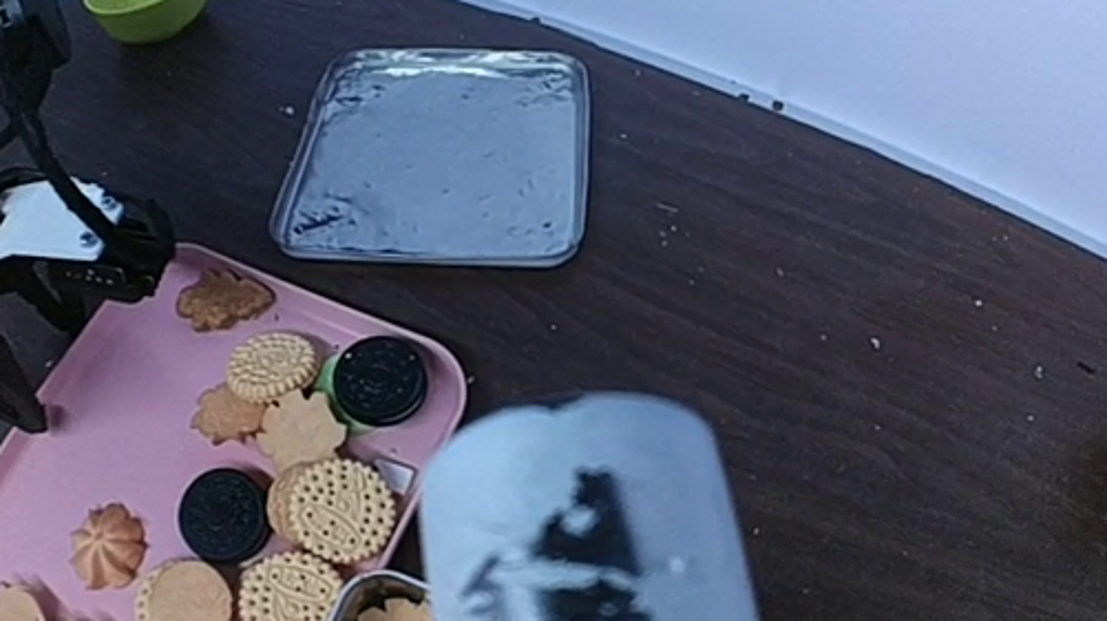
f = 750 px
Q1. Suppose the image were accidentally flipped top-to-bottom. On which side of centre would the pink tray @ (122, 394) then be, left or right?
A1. Left

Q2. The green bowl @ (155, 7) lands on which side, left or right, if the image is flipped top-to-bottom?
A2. Left

